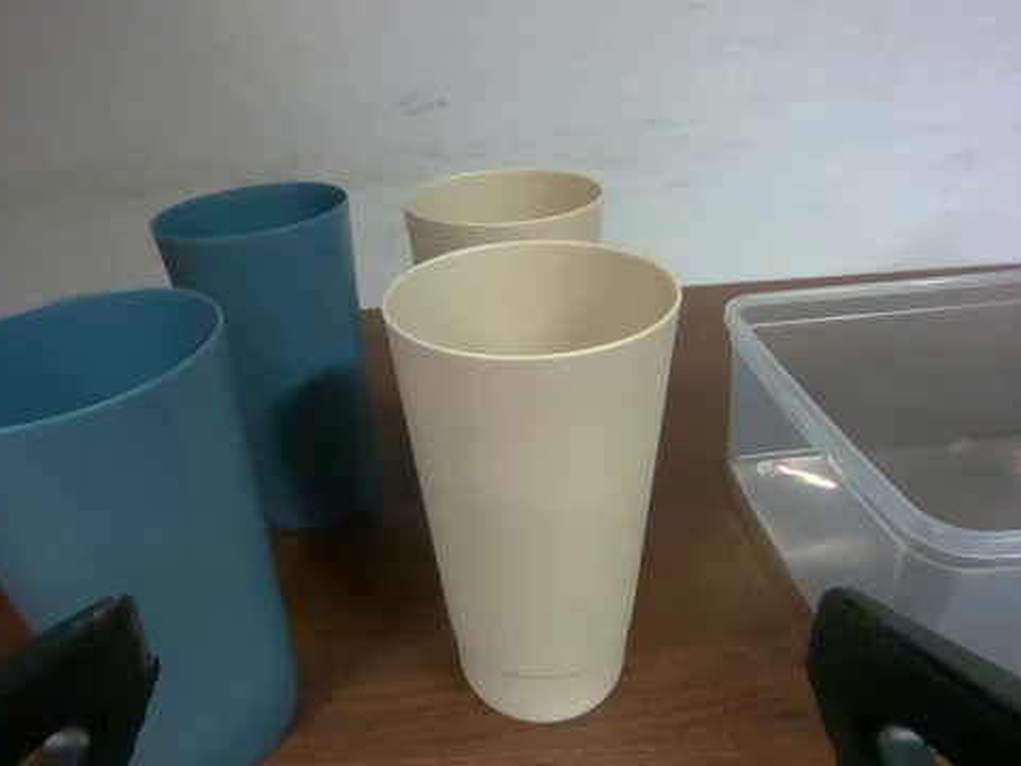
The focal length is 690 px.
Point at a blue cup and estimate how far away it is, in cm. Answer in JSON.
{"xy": [256, 241], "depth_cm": 28.2}
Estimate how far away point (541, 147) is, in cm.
56.5
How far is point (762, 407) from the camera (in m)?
0.331
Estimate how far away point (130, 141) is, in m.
0.554
